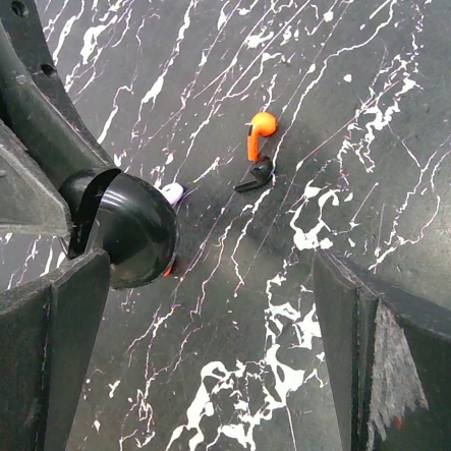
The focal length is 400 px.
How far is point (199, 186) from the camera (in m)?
0.298
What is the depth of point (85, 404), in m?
0.325
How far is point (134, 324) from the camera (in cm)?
31.0
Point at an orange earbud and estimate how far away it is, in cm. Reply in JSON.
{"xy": [265, 122], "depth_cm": 26.1}
